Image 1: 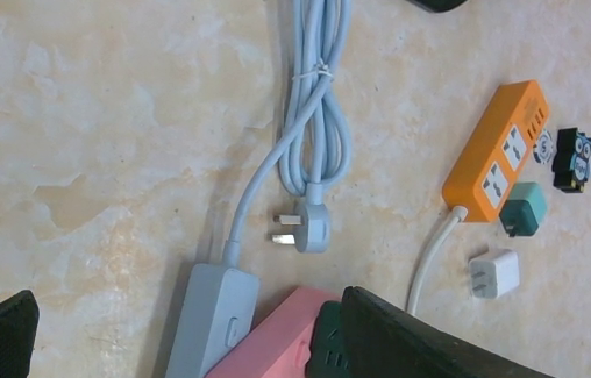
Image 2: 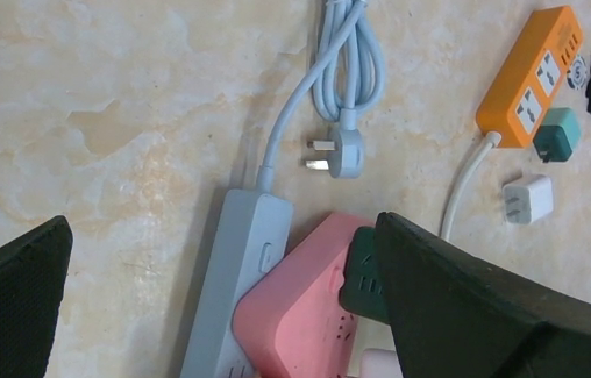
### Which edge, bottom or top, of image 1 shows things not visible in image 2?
top

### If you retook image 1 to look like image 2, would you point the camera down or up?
down

